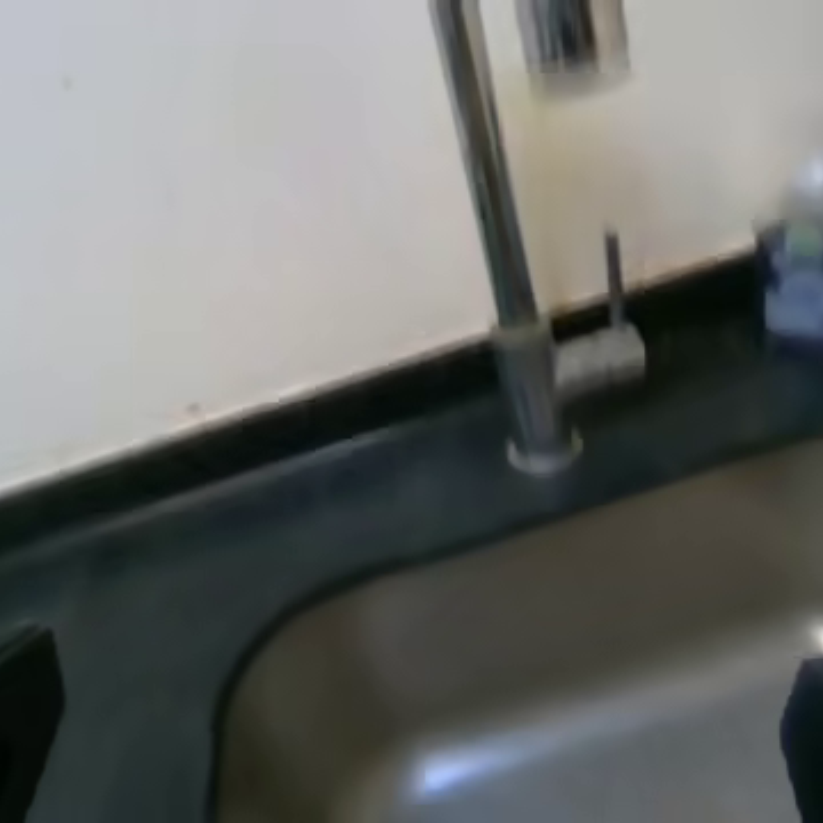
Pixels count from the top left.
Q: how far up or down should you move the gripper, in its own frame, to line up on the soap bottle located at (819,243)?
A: The gripper should go 4.3 cm down.
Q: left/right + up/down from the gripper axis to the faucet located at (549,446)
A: Move the gripper 7.1 cm right and 15.4 cm down.
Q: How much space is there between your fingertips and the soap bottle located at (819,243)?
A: The gap is 44.5 cm.
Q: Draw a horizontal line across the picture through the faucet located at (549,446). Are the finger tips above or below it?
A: In the picture, the finger tips are below the faucet located at (549,446).
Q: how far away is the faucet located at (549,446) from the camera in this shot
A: About 45.3 cm from the camera.
